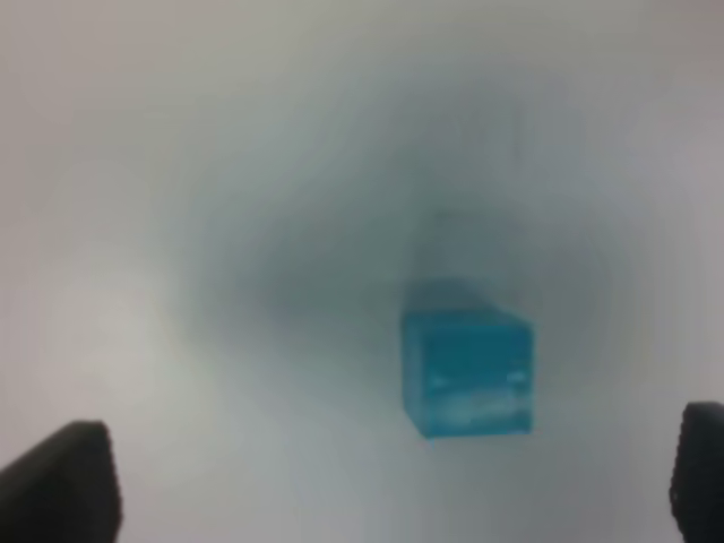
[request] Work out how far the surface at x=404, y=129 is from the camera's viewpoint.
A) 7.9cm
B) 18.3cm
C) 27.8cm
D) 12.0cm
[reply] C
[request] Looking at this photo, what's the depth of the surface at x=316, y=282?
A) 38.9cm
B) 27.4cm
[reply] B
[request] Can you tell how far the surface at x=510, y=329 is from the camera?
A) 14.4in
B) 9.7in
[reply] B
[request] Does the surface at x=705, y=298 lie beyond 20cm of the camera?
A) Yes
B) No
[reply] A
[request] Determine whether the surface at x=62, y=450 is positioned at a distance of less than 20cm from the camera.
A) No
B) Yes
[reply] B
